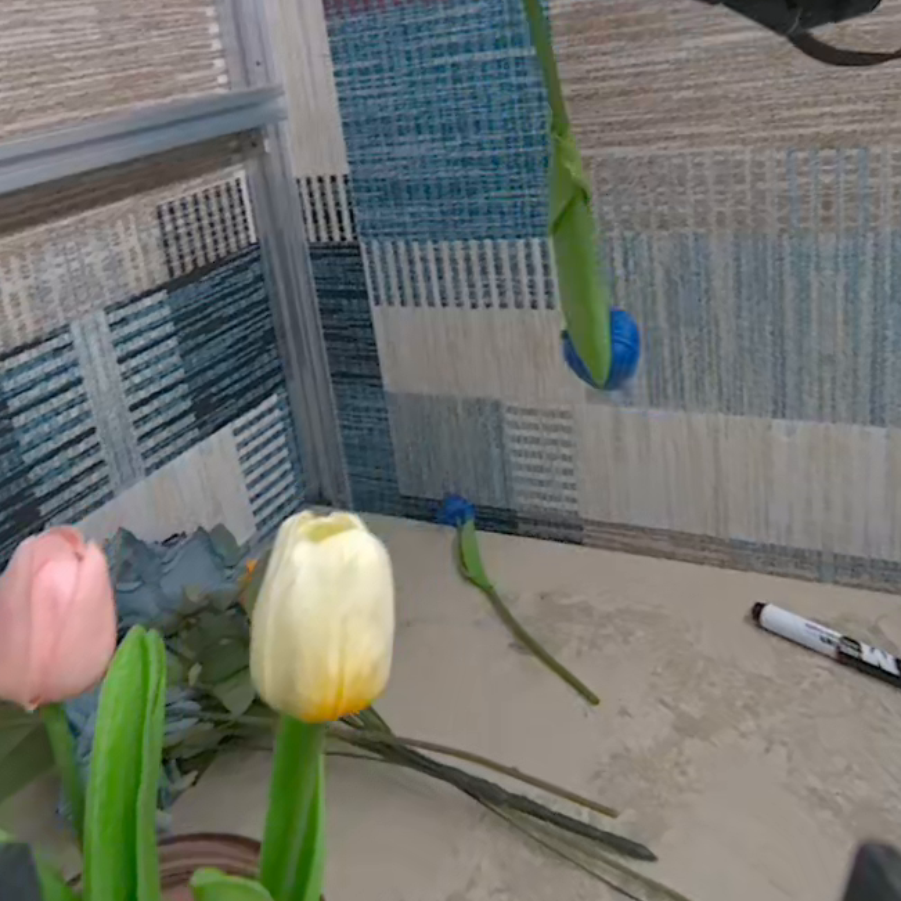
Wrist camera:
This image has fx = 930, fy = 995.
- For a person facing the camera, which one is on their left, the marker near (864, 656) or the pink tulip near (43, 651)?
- the marker
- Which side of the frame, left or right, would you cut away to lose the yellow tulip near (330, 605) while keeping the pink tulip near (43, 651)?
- right
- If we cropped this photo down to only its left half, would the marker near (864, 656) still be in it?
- no
